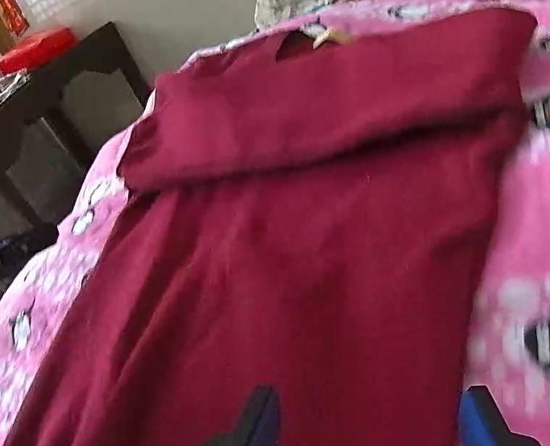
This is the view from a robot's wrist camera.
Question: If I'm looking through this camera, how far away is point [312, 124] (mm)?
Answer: 326 millimetres.

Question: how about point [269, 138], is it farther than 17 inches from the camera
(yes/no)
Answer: No.

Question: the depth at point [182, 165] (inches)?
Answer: 15.6 inches.

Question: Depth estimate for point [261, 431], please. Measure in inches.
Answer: 3.6 inches.

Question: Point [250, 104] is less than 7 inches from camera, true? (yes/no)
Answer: No.

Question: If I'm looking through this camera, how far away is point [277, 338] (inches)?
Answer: 9.3 inches.

